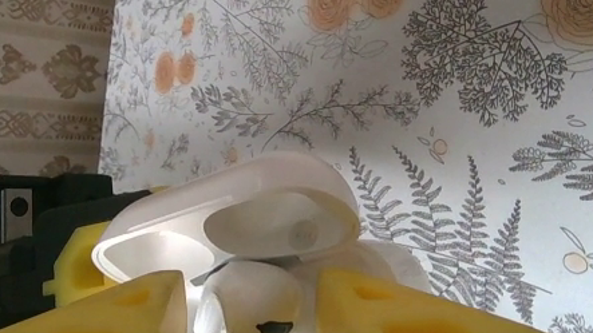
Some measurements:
i need the depth for the earbud at column 250, row 300
Report lengths in cm. -> 9.4
What up/down adjustment of the end effector, in its own frame, centers it on the earbud at column 250, row 300? Report lengths in cm. Use signs: + is up. -> -0.2
